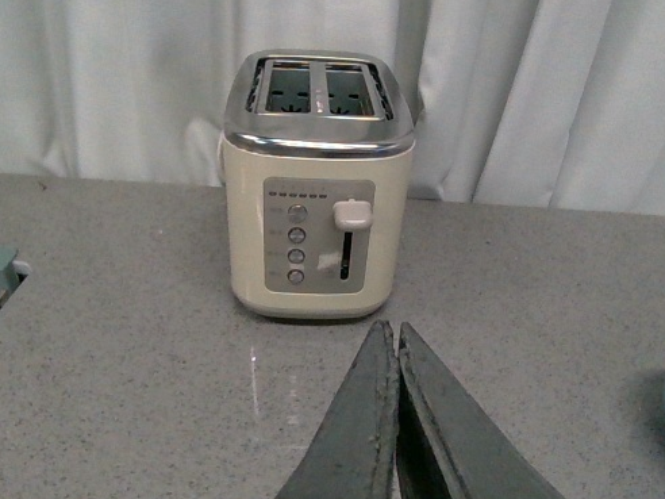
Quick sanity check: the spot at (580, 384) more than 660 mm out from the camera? No.
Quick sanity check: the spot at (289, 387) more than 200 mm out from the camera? Yes.
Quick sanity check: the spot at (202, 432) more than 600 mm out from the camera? No.
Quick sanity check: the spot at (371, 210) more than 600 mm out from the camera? No.
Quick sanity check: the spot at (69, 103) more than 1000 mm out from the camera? No.
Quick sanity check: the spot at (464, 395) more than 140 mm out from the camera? No.
